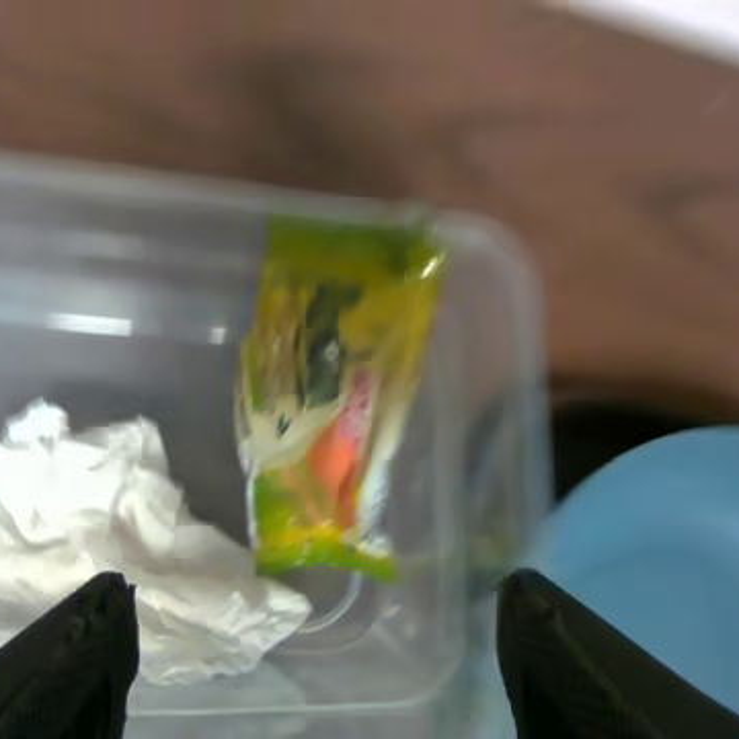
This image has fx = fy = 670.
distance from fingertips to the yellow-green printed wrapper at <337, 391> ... 10 centimetres
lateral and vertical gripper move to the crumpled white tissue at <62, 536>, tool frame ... Left by 8 centimetres, down by 6 centimetres
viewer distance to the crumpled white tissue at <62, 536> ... 20 centimetres
